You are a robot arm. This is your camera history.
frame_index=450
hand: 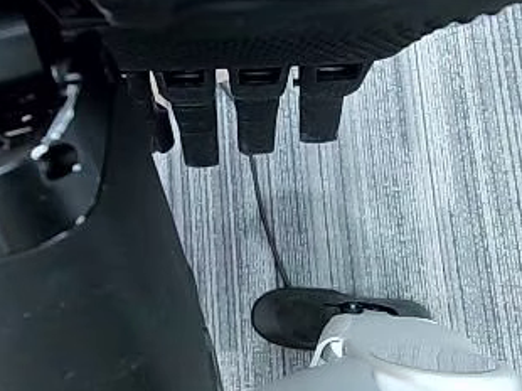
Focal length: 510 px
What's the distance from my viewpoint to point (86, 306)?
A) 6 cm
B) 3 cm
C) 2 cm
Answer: A) 6 cm
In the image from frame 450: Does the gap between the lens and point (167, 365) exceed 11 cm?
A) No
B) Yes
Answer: A) No
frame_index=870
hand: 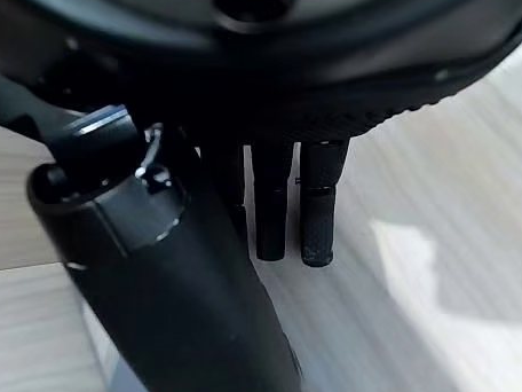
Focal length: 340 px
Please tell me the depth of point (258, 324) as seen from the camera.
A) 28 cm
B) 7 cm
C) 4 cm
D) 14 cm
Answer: B) 7 cm
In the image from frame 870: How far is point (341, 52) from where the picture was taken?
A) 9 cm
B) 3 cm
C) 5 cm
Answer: C) 5 cm
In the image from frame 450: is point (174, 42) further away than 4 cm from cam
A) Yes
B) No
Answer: A) Yes
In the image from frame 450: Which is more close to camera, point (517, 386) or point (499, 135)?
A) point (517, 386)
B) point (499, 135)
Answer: A) point (517, 386)
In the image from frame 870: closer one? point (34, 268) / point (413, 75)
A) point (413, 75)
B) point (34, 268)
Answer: A) point (413, 75)
